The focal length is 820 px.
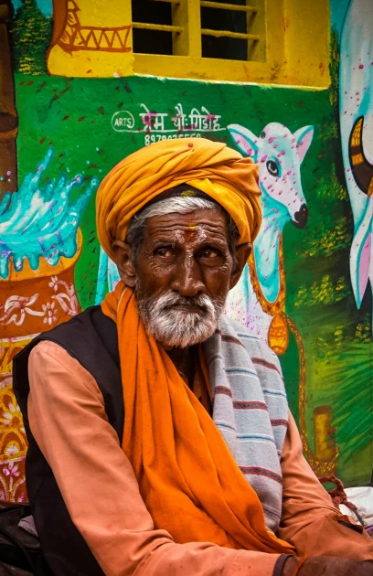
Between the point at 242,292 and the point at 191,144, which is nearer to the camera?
the point at 191,144

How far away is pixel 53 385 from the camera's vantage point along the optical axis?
265 cm

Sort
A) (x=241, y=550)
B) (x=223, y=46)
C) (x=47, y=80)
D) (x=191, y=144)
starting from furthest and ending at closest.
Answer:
(x=223, y=46) → (x=47, y=80) → (x=191, y=144) → (x=241, y=550)

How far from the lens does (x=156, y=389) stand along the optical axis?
281cm

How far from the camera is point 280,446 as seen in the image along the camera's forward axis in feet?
10.1

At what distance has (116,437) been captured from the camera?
2.69 meters

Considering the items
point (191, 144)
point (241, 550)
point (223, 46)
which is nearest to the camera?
point (241, 550)

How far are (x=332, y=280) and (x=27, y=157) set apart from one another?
1984mm

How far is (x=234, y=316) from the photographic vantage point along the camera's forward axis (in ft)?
15.6

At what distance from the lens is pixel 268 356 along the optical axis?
130 inches

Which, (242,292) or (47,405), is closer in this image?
(47,405)

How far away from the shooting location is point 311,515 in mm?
3012

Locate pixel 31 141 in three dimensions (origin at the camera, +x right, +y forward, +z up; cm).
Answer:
(-79, 419, 75)

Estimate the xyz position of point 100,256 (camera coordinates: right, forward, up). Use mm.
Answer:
(-466, 4402, 170)

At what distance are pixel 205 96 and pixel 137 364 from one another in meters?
2.28

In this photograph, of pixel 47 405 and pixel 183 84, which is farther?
pixel 183 84

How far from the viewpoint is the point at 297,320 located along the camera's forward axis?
4908mm

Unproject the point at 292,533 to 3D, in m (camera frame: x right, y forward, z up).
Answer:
(0.39, 2.98, -0.90)

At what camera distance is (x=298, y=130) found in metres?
4.90

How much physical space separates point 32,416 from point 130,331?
0.45 metres

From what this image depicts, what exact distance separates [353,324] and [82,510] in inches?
116

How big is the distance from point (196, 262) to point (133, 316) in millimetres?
302

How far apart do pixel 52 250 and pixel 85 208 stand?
29 centimetres
